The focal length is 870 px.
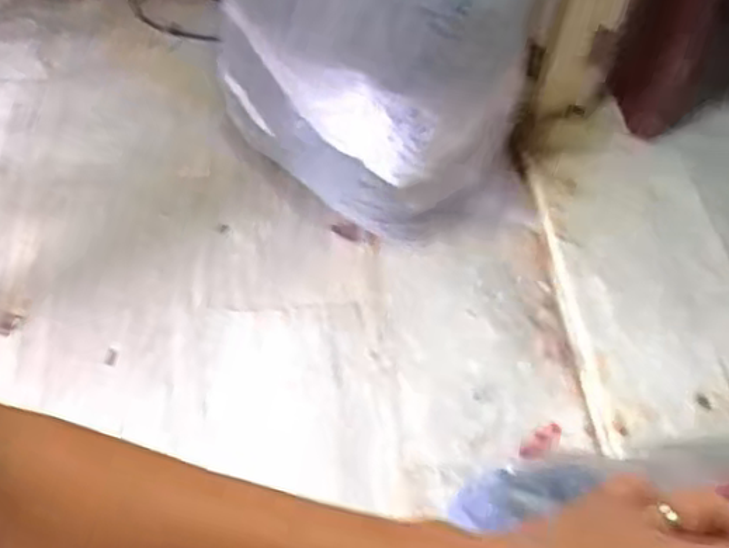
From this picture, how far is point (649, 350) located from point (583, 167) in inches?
15.45

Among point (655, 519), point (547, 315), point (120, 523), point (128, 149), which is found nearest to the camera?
point (120, 523)

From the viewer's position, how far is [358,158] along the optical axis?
138.5 cm

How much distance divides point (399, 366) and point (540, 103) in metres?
0.694

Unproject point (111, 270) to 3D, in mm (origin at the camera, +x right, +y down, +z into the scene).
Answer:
(-452, -7, 1516)

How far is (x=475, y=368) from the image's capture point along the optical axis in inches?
55.93

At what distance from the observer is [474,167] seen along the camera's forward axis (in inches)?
55.97

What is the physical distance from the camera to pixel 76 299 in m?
1.488

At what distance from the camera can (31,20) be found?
1.849 metres

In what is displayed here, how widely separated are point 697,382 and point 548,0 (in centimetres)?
66.5

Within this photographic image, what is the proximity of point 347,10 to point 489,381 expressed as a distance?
62.1 cm

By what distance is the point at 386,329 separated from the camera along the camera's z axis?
1.453 metres

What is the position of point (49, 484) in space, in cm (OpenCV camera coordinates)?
(-13.1, 8.7, 35.8)

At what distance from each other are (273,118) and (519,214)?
0.469 meters

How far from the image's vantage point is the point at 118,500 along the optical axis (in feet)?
1.179

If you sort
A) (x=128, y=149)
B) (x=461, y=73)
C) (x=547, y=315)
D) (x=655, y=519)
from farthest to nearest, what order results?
(x=128, y=149) > (x=547, y=315) > (x=461, y=73) > (x=655, y=519)

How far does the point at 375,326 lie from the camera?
145.3 cm

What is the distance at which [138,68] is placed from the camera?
5.794ft

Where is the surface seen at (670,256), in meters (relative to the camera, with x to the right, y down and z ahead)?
(0.520, -0.034, 1.528)

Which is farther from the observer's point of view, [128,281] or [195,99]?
[195,99]

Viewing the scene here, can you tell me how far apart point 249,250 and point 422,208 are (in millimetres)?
311

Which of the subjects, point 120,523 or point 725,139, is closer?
point 120,523

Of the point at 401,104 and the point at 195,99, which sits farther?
the point at 195,99
